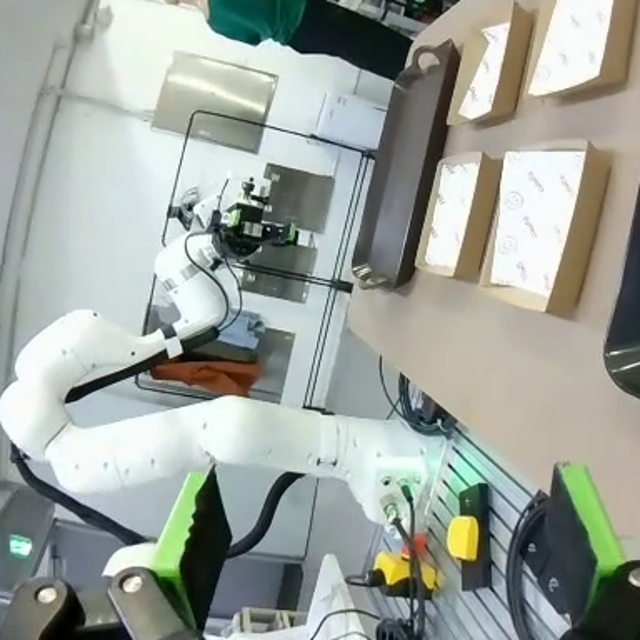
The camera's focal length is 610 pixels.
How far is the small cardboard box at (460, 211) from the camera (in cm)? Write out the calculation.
Real size ≈ 14.6 cm
Opposite edges: (446, 276), (473, 154)
Apparent size = sqrt((473 - 446)^2 + (276 - 154)^2) = 125 px
Depth = focal length * real size / apparent size = 610 * 14.6 / 125 = 71.2 cm
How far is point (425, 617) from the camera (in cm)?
87.7
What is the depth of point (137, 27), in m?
3.68
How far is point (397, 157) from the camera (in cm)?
102.2
